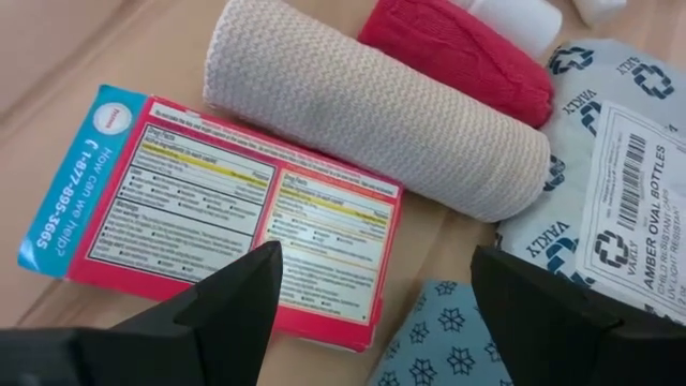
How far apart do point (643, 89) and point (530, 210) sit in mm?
106

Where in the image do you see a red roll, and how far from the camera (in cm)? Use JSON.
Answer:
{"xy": [461, 48], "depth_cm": 18.4}

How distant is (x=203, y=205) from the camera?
0.451ft

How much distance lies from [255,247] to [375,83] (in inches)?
3.25

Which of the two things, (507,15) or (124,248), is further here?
(507,15)

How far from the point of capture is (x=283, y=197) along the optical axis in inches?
5.84

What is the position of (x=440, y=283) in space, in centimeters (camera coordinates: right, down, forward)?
(4.3, 4.0, 15.8)

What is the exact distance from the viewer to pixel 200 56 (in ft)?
0.568

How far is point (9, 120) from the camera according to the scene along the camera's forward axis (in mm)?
141

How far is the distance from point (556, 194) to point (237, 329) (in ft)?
0.564

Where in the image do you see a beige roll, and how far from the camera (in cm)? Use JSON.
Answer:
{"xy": [375, 108], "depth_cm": 14.2}

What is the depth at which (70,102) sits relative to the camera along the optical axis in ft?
0.491

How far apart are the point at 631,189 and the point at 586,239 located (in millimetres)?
42

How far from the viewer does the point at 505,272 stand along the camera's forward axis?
8.6 centimetres

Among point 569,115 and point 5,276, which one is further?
point 569,115

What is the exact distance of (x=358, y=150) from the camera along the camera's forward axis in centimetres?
15.5

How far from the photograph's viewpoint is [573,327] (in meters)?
0.065

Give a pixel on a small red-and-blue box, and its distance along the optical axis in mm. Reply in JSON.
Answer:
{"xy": [214, 209], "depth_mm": 139}

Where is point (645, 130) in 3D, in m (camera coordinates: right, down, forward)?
(0.169, -0.037, 0.193)
